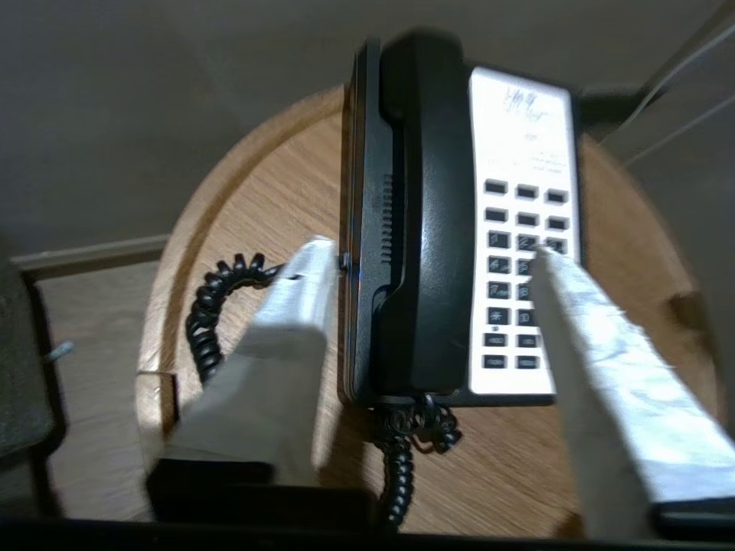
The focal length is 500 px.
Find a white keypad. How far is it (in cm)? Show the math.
Pixel: (520, 108)
Opposite edges: (524, 393), (525, 79)
Size in the image = √((525 - 524)² + (393 - 79)²) = 314 px
True size ≈ 20.3 cm
Distance = focal length × true size / size in the image = 500 × 20.3 / 314 = 32.3 cm
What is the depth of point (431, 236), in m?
0.25
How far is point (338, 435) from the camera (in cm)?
28.6
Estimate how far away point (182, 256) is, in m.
0.28
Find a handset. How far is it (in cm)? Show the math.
Pixel: (425, 311)
Opposite edges: (421, 393), (430, 31)
Size in the image = √((430 - 421)² + (393 - 31)²) = 362 px
True size ≈ 19.7 cm
Distance = focal length × true size / size in the image = 500 × 19.7 / 362 = 27.2 cm
